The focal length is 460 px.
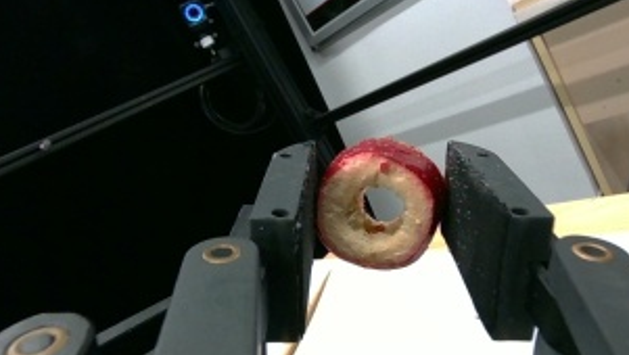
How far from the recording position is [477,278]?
0.09 metres

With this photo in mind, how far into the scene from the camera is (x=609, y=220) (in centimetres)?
37.8

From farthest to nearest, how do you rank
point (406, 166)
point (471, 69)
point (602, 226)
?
point (471, 69), point (602, 226), point (406, 166)

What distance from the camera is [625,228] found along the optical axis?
0.35 meters

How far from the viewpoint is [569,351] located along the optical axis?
63mm

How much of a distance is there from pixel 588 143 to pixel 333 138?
2.935ft

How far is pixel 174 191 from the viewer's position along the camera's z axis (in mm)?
1488

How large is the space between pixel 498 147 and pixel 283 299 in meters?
1.70

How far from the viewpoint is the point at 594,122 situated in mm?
1517

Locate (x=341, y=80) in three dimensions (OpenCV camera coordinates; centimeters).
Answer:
(11.5, -40.4, 186.6)

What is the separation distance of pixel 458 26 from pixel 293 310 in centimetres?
158.1

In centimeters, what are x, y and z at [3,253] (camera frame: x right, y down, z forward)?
(-76.6, 18.7, 117.8)

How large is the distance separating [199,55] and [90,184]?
1.867 ft

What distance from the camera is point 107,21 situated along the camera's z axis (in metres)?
1.40

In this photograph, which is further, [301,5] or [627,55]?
[301,5]

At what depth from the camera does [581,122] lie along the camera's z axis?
145.4 cm

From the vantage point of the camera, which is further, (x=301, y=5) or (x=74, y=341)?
(x=301, y=5)

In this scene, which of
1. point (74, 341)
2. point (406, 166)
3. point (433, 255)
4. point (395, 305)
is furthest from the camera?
point (433, 255)

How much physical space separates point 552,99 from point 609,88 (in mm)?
167

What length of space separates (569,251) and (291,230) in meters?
0.04

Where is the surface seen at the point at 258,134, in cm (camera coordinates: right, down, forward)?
(-20.8, -16.2, 171.2)

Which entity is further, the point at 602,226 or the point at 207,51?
the point at 207,51

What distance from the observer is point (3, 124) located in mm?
1207
